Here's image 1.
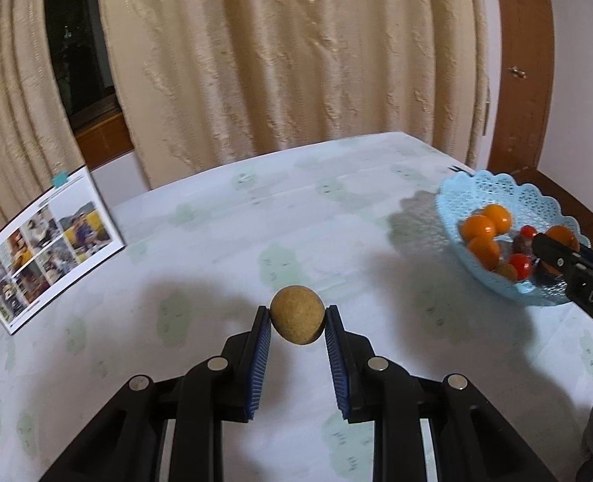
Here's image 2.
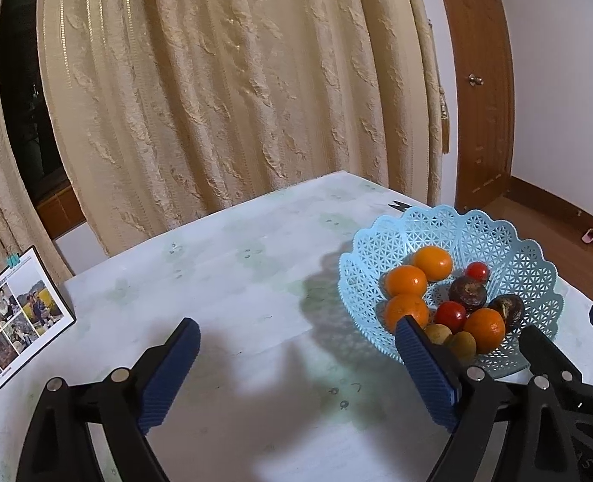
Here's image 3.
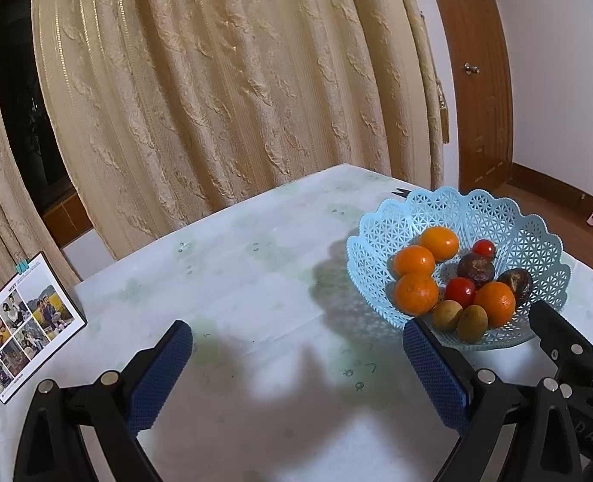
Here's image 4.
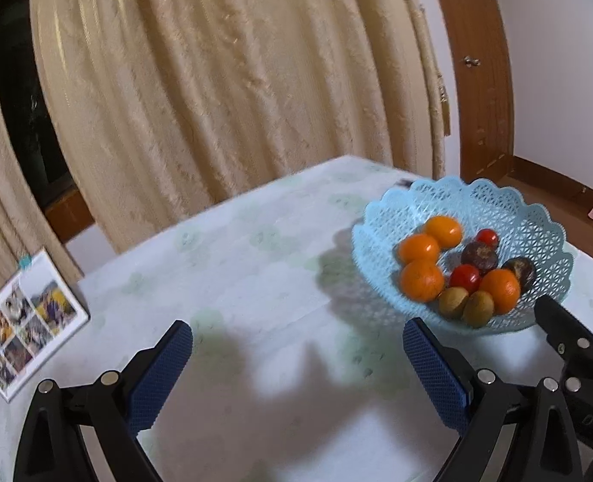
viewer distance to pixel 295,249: 33.0 centimetres
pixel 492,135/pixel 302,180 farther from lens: Pixel 492,135
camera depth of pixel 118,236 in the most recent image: 57.0 centimetres
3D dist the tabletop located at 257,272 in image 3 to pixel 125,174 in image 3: 48.3 centimetres
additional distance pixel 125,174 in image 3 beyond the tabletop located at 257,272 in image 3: 22.0 centimetres
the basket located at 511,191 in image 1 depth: 26.5 centimetres
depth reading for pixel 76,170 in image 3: 43.7 centimetres
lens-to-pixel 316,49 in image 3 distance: 58.8 centimetres
